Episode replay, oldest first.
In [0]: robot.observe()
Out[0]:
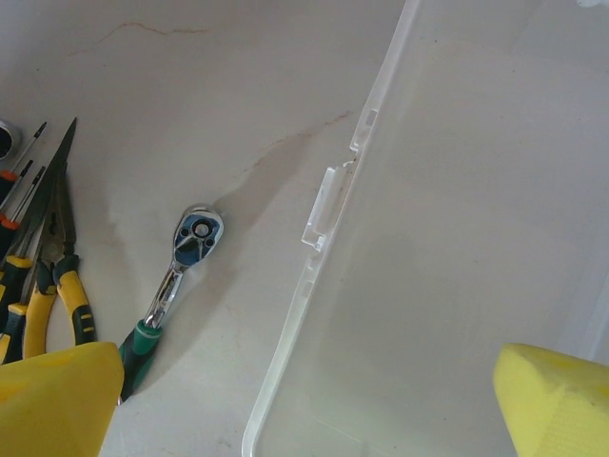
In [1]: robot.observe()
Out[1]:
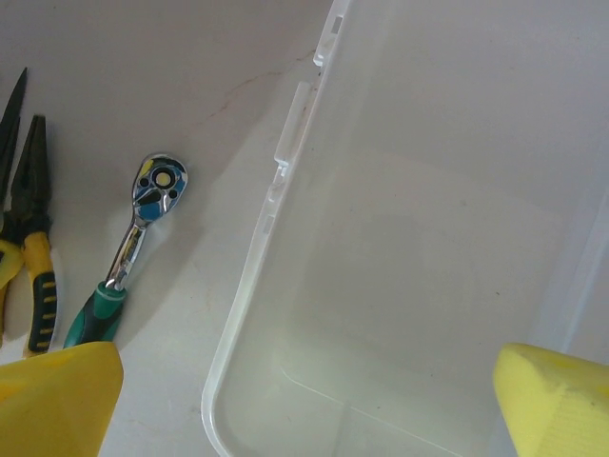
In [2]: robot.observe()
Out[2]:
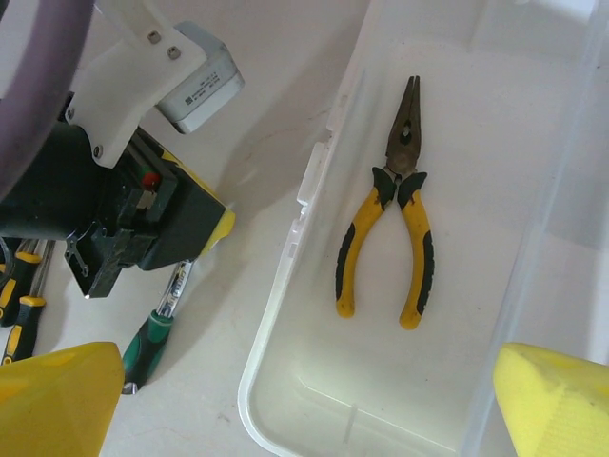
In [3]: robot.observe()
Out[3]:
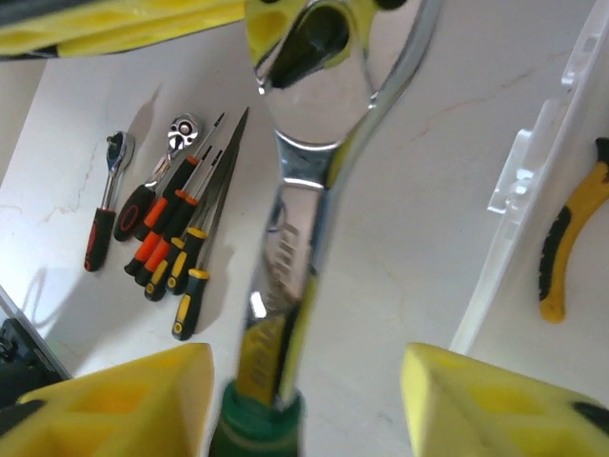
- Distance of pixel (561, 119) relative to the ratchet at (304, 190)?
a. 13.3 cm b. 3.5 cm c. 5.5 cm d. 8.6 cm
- a
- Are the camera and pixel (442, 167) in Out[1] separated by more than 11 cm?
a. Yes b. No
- a
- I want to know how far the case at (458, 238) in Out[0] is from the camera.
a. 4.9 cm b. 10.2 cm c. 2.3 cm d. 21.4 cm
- d
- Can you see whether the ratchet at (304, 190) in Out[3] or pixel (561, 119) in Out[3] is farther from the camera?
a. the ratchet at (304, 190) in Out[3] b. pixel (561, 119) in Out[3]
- b
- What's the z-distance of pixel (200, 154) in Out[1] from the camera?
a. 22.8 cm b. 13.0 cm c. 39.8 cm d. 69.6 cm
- a
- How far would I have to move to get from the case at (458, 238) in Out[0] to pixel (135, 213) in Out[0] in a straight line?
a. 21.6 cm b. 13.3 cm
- a
